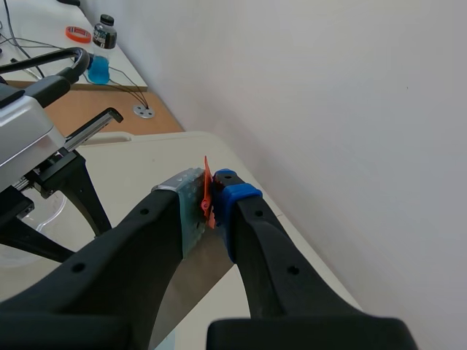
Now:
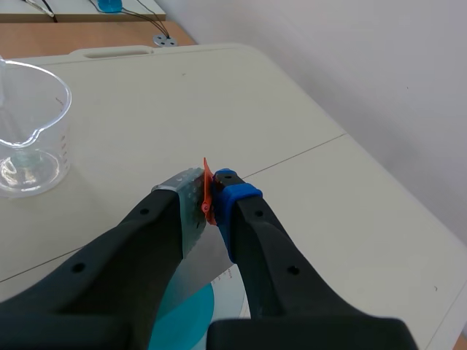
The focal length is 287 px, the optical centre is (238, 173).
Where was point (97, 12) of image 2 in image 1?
[86, 82]
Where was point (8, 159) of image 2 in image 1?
hidden
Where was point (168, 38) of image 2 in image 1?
[147, 108]
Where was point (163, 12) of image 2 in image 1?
[145, 84]
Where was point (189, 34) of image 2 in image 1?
[167, 106]
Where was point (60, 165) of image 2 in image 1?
hidden
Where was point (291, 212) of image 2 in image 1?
[229, 282]
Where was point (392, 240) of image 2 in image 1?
hidden
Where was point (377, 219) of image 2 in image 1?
hidden
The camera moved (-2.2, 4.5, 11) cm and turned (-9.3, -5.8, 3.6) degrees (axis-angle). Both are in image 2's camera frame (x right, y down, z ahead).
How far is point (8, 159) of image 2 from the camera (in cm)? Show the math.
Same point in image 1: hidden, so can't triangulate
Depth by eye ≈ 19.8 cm
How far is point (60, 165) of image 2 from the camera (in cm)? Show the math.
Same point in image 1: hidden, so can't triangulate
Depth by eye ≈ 25.0 cm
